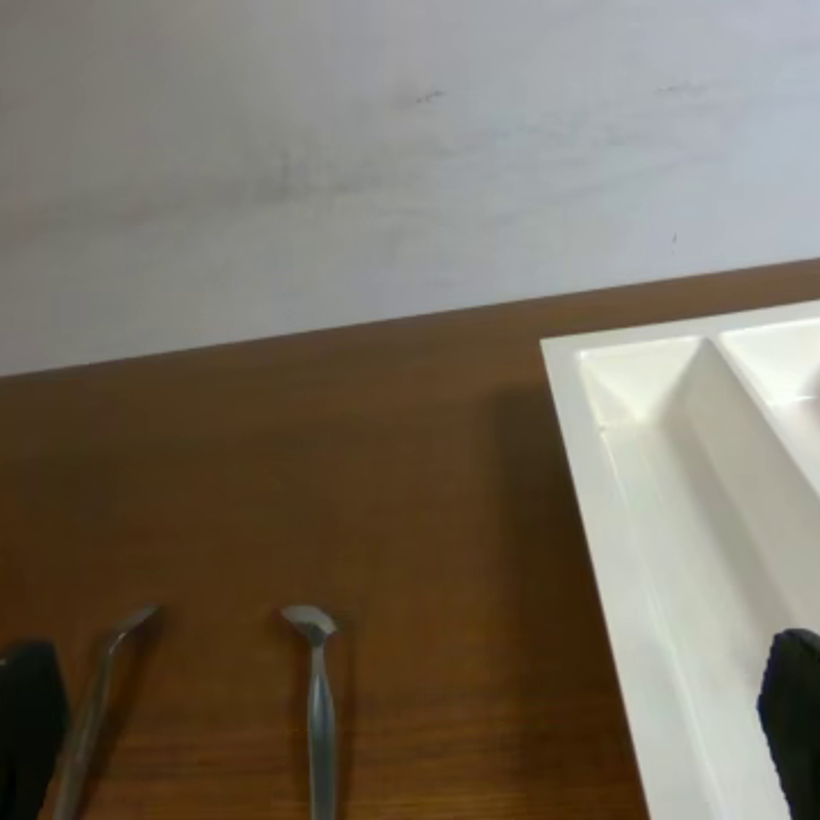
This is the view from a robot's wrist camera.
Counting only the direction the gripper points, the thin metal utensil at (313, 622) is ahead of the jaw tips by 18.6 cm.
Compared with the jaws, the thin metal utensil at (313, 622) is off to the left.
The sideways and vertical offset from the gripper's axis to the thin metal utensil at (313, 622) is 4.7 cm to the left and 15.9 cm down.
